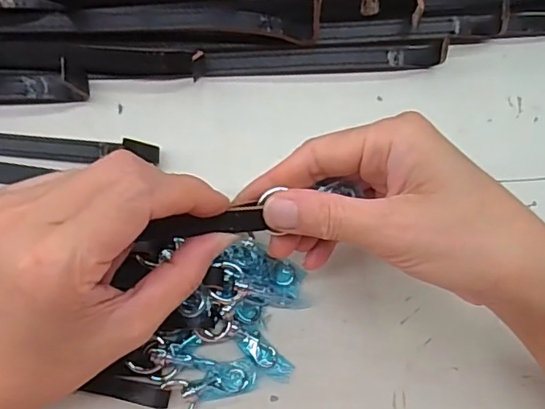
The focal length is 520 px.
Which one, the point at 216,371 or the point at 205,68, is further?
the point at 205,68

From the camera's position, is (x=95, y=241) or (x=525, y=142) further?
(x=525, y=142)

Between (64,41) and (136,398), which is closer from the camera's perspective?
(136,398)

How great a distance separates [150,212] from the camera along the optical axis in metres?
0.20

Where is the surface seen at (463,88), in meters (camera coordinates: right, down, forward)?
(0.118, -0.068, 0.326)

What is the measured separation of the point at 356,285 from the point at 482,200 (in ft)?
0.36

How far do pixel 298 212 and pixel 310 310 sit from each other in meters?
0.09

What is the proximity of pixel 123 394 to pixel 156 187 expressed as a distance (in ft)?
0.46

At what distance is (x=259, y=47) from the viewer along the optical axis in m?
0.32

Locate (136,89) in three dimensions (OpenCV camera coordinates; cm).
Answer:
(-7.4, -6.0, 31.1)

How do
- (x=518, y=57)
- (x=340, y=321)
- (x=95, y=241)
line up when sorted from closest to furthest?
1. (x=95, y=241)
2. (x=340, y=321)
3. (x=518, y=57)

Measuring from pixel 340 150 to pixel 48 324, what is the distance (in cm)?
13.7

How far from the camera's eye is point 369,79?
12.76 inches

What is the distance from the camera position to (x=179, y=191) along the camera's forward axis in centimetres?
20.8

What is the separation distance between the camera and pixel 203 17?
32.0 cm

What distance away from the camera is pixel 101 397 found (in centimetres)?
27.8

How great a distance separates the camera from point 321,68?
32.4 centimetres

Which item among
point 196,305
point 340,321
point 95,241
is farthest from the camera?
point 340,321

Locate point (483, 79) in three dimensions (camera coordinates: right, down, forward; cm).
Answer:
(13.1, -7.5, 32.8)

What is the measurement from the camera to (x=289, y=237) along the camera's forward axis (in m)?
0.25

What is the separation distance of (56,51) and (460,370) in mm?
288

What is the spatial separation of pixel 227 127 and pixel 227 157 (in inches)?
0.66

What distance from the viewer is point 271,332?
11.44 inches
